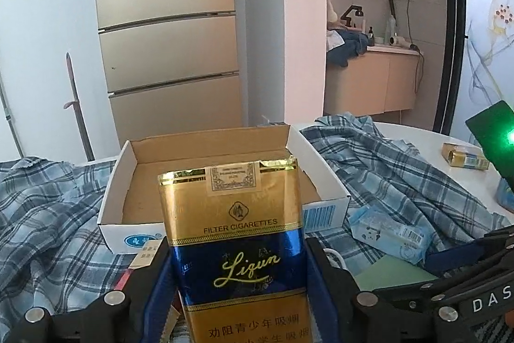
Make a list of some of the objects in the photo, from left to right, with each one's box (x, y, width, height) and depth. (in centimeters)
white cardboard box: [98, 125, 252, 129]; 30.5 cm
gold can: [442, 143, 48, 27]; 36.7 cm

